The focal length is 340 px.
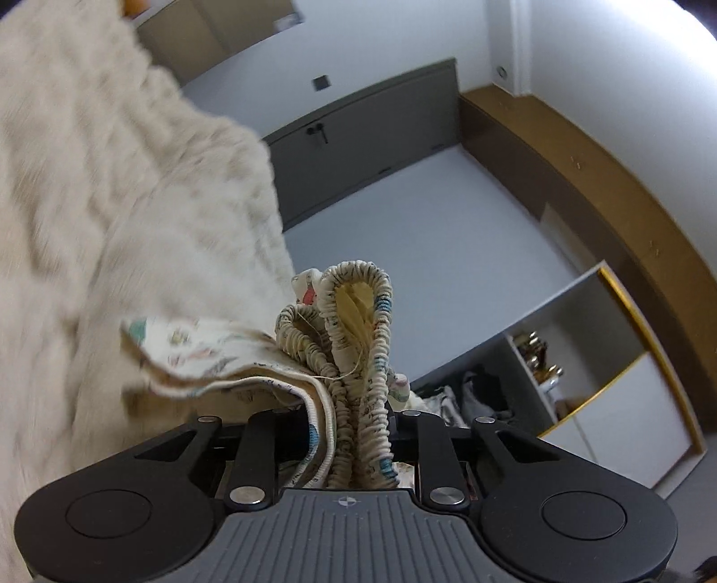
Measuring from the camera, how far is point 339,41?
1505 mm

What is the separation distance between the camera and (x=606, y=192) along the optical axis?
141.1cm

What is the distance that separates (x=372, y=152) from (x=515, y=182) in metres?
1.084

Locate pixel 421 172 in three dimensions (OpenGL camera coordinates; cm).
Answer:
(58.6, 117.2, -248.9)

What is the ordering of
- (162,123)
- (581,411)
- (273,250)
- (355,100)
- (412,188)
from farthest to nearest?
(412,188) → (355,100) → (581,411) → (273,250) → (162,123)

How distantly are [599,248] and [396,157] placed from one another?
5.384ft

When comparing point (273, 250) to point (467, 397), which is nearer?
point (273, 250)

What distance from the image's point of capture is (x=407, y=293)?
215.0cm

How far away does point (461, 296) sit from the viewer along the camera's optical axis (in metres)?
2.041

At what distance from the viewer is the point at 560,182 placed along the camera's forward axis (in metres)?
1.605

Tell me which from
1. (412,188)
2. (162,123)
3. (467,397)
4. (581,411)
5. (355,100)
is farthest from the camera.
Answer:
(412,188)

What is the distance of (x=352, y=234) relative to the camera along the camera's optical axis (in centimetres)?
244.4

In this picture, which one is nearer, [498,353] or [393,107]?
[498,353]

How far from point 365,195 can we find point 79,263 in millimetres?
2514

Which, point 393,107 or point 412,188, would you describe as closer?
point 393,107

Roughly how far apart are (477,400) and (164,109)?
1.632 meters

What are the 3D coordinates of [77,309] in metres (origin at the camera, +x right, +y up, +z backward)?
(-0.229, 0.008, -0.217)

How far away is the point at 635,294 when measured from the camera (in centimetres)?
136.9

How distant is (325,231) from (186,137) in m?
1.995

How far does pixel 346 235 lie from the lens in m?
2.454

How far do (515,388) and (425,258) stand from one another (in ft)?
3.411

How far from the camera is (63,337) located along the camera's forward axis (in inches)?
7.75

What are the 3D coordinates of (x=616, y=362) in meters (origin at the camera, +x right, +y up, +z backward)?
(1.542, -0.248, -1.481)
